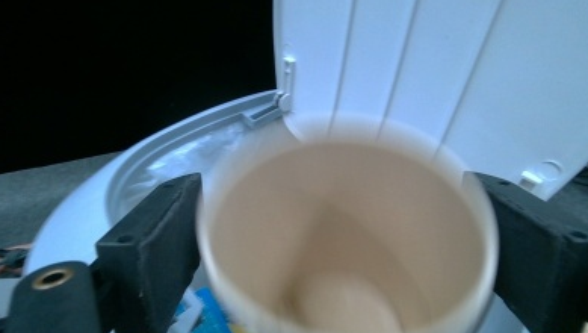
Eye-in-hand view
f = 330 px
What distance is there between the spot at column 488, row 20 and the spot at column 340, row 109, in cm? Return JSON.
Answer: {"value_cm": 8.8}
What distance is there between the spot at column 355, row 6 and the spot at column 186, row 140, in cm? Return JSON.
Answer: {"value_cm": 11.8}
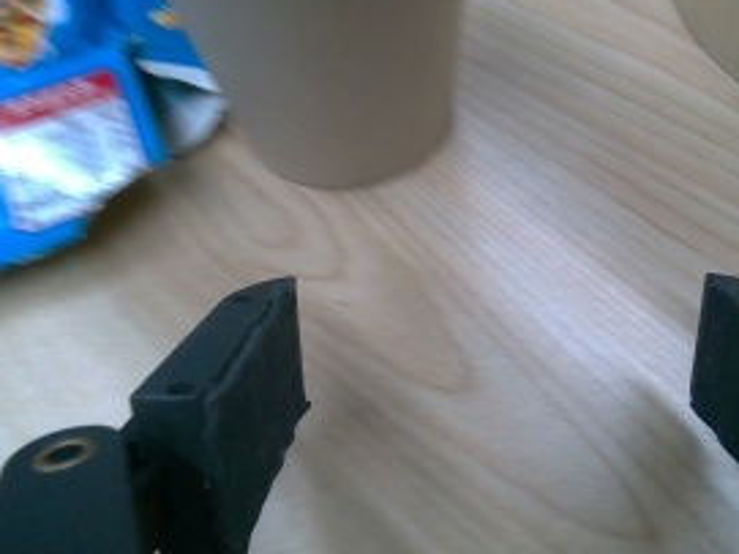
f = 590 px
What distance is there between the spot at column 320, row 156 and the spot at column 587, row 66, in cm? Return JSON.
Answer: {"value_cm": 7.8}
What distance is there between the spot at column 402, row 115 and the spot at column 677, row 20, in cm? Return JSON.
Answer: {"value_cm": 9.6}
